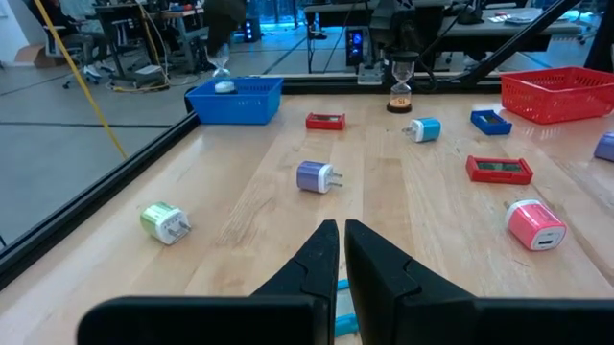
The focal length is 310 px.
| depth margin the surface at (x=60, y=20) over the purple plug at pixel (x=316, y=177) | 3185 millimeters |
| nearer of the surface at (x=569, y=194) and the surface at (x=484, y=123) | the surface at (x=569, y=194) |
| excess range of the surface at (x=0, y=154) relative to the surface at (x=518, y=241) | 2151 millimeters |
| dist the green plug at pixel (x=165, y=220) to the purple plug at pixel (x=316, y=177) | 158 millimeters |
